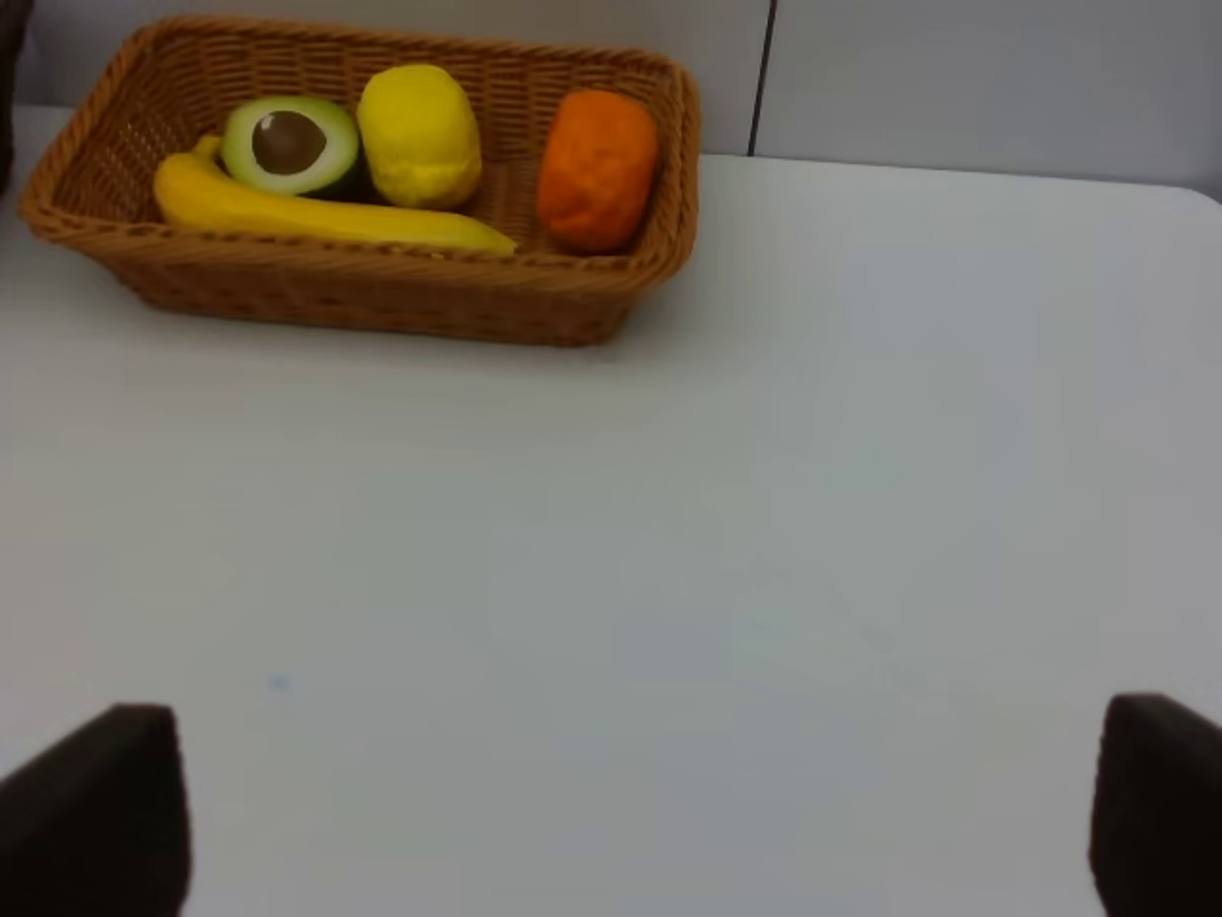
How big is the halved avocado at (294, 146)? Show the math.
True span ~ 6.9 cm
Edge pixels: (222, 146), (359, 146)
Span in pixels = 359 - 222 = 137 px
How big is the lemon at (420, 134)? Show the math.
True span ~ 7.2 cm
Edge pixels: (403, 67), (439, 208)
Span in pixels = sqrt((439 - 403)**2 + (208 - 67)**2) = 146 px
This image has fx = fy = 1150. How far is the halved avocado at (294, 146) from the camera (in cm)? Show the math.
Depth = focal length * true span / span in pixels = 1150 * 6.9 / 137 = 57.9 cm
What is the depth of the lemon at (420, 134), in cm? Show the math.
Depth = focal length * true span / span in pixels = 1150 * 7.2 / 146 = 56.7 cm
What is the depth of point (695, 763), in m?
0.411
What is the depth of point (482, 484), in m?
0.497
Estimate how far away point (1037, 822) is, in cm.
40.1
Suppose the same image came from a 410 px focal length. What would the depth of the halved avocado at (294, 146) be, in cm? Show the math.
Depth = focal length * true span / span in pixels = 410 * 6.9 / 137 = 20.6 cm
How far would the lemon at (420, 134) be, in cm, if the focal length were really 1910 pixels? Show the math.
Depth = focal length * true span / span in pixels = 1910 * 7.2 / 146 = 94.2 cm
